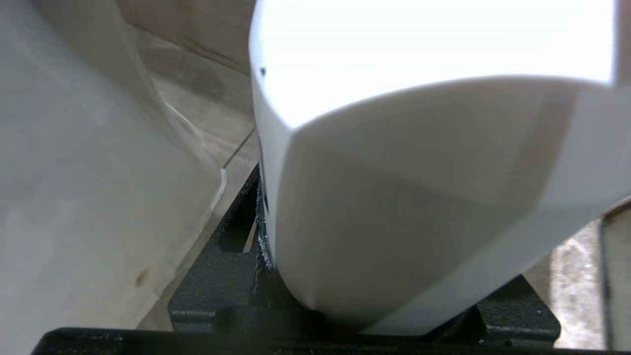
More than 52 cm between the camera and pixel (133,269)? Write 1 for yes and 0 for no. 0
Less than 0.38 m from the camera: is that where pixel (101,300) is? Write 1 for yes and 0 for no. 1
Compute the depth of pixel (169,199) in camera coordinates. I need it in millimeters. around 292 mm
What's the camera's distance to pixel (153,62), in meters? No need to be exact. around 0.48 m
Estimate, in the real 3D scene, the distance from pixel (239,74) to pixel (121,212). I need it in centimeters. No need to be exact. around 32 cm
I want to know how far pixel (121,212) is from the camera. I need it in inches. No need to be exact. around 9 in
